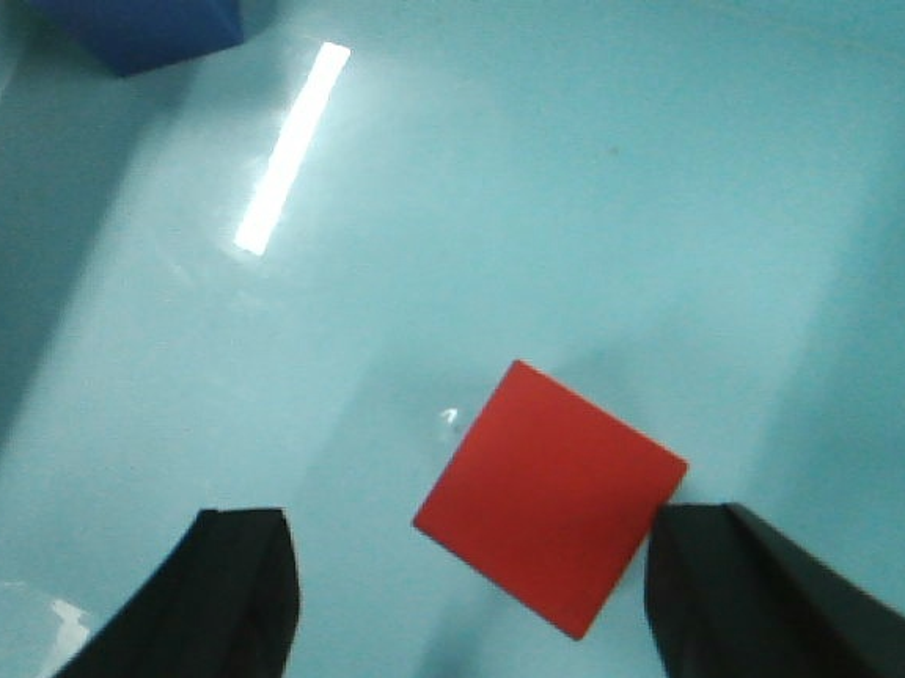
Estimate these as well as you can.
Looking at the picture, what's the actual width of the red cube located at (552, 495)? (in cm)
Answer: 3.5
Of the red cube located at (552, 495) and the blue cube located at (161, 32), which has the smaller depth?
Answer: red cube
